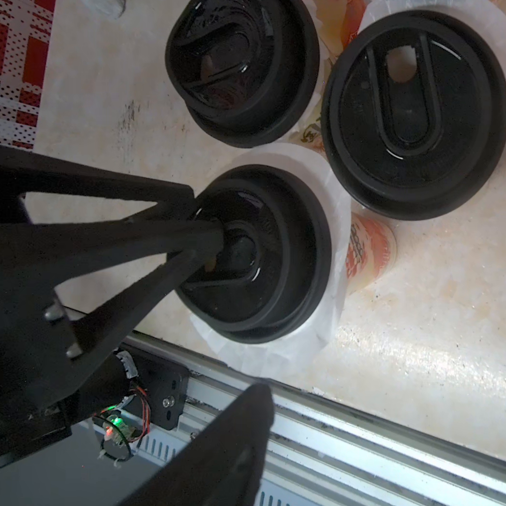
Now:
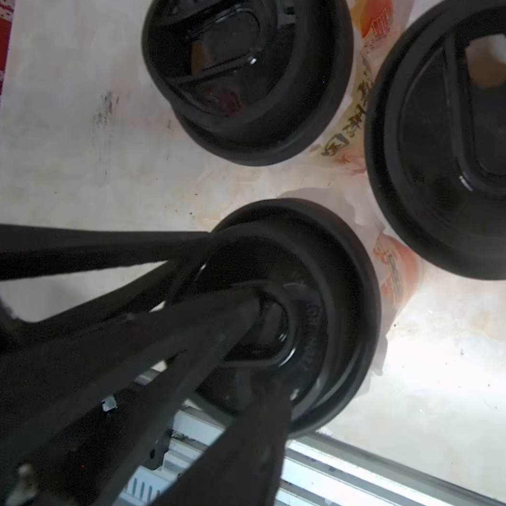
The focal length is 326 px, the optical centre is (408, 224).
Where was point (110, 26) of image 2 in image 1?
[132, 45]
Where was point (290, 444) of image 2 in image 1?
[287, 404]
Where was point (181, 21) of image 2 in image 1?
[193, 41]
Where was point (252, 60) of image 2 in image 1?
[244, 68]
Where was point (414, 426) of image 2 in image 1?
[393, 384]
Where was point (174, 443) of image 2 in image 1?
[188, 407]
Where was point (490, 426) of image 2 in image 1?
[459, 382]
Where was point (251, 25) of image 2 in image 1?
[243, 43]
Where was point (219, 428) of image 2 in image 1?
[226, 392]
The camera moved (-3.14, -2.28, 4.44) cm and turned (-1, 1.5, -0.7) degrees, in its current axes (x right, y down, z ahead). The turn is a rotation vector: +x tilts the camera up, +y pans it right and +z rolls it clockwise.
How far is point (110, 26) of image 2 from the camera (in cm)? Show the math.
Same point in image 1: (132, 45)
Lens distortion: small, but non-square pixels can throw off triangulation
Estimated depth ≈ 39.0 cm
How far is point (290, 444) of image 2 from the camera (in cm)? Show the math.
Same point in image 1: (287, 404)
Lens distortion: small, but non-square pixels can throw off triangulation
Estimated depth ≈ 32.2 cm
